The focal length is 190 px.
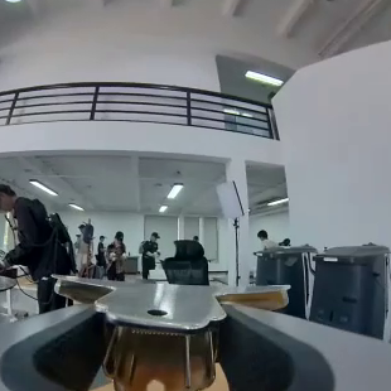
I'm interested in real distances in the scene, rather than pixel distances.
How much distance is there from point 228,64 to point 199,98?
1.887 meters

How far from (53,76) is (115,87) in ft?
4.480

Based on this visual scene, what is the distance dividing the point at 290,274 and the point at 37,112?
14.632 feet

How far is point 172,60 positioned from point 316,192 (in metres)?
3.711

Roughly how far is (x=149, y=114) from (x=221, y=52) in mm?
2619

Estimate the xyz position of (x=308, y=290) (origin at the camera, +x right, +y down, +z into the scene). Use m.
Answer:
(1.359, 1.085, 1.979)

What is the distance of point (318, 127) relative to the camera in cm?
262.1

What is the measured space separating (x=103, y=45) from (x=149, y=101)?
1867 mm

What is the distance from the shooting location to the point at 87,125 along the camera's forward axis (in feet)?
8.301

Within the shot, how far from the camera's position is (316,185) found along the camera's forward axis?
2687 millimetres

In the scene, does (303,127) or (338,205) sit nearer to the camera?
(338,205)

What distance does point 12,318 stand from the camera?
1.604 m

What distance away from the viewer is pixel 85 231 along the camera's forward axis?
2404 mm

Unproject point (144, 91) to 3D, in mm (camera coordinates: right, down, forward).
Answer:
(-878, -1910, 3168)

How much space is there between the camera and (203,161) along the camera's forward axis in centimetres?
313.5

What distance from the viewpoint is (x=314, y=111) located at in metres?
2.667

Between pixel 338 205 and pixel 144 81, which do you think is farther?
pixel 144 81

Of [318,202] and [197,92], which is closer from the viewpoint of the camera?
[318,202]

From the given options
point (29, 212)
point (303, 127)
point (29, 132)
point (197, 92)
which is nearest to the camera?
point (29, 212)

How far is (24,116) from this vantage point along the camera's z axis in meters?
2.412

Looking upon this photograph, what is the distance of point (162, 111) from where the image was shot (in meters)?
3.195

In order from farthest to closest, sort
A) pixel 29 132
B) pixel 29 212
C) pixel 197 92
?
pixel 197 92 → pixel 29 132 → pixel 29 212

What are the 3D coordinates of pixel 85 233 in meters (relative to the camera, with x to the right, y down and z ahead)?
(-1.559, 0.542, 2.389)
